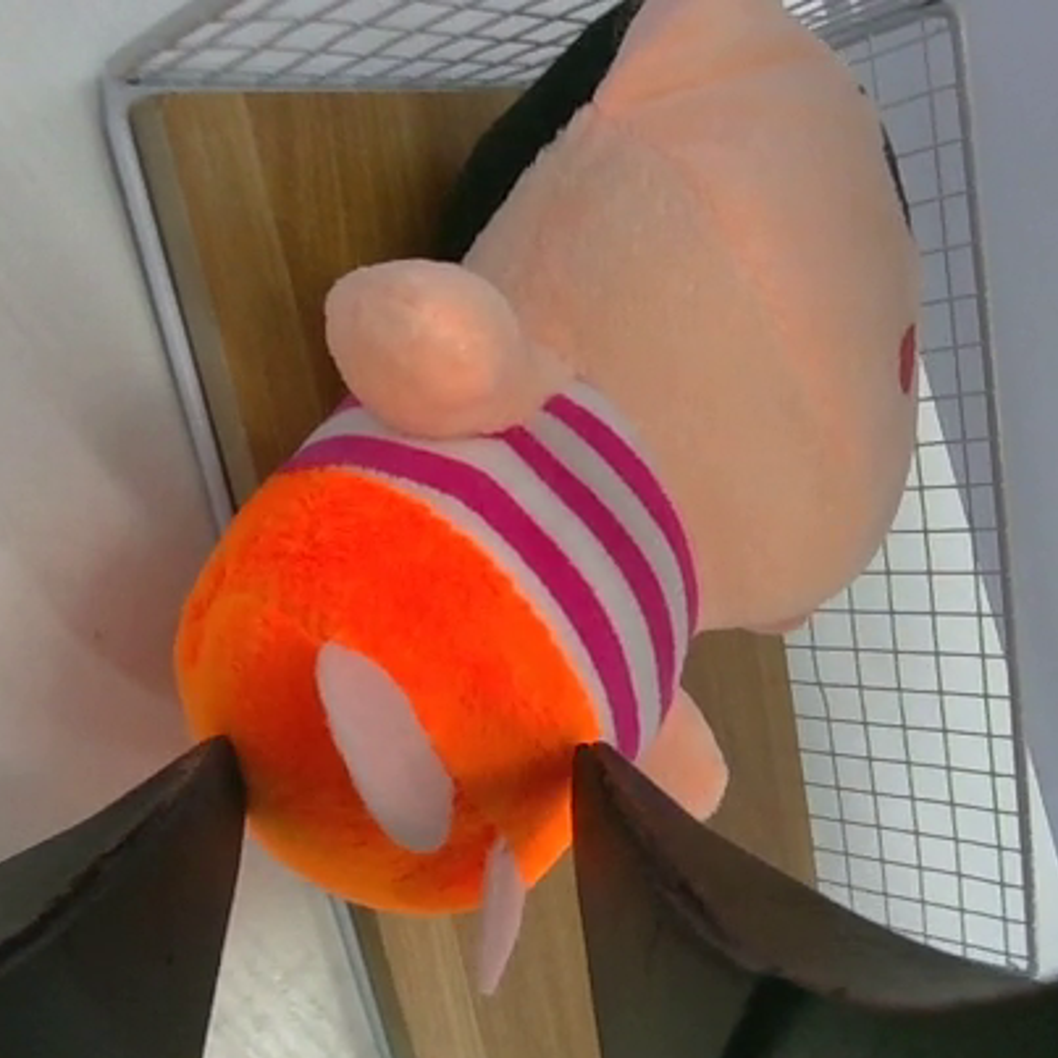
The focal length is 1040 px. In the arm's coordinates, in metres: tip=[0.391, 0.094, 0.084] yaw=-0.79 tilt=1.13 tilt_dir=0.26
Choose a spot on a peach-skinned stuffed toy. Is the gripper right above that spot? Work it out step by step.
Peach-skinned stuffed toy: pixel (618, 439)
Spot straight below the gripper: (411, 760)
Error right in the picture ≈ 0.029 m
Error up in the picture ≈ 0.049 m
Picture right, in the arm's axes = (cos(yaw), sin(yaw)) = (cos(-0.79), sin(-0.79)) = (0.704, -0.710)
Picture up, in the arm's axes = (-sin(yaw), cos(yaw)) = (0.710, 0.704)
Move = error right * picture right + error up * picture up = 0.029 * (0.704, -0.710) + 0.049 * (0.710, 0.704) = (0.055, 0.014) m
New position = tip + move = (0.391, 0.094) + (0.055, 0.014) = (0.446, 0.108) m
Length of the move = sqrt(0.055^2 + 0.014^2) = 0.057 m
Lined up (within 0.02 m)? 0.057 >= 0.02, so no
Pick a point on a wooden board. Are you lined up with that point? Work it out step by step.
Wooden board: pixel (284, 190)
Spot straight below the gripper: (411, 760)
Error right in the picture ≈ 0.012 m, after correcting for the viewing angle (in raw pixels, the point is left of the landing spot)
Error up in the picture ≈ 0.102 m
Picture right, in the arm's axes = (cos(yaw), sin(yaw)) = (cos(-0.79), sin(-0.79)) = (0.704, -0.710)
Picture up, in the arm's axes = (-sin(yaw), cos(yaw)) = (0.710, 0.704)
Move = error right * picture right + error up * picture up = 0.012 * (0.704, -0.710) + 0.102 * (0.710, 0.704) = (0.081, 0.063) m
New position = tip + move = (0.391, 0.094) + (0.081, 0.063) = (0.472, 0.157) m
Length of the move = sqrt(0.081^2 + 0.063^2) = 0.103 m
Lined up (within 0.02 m)? 0.103 >= 0.02, so no
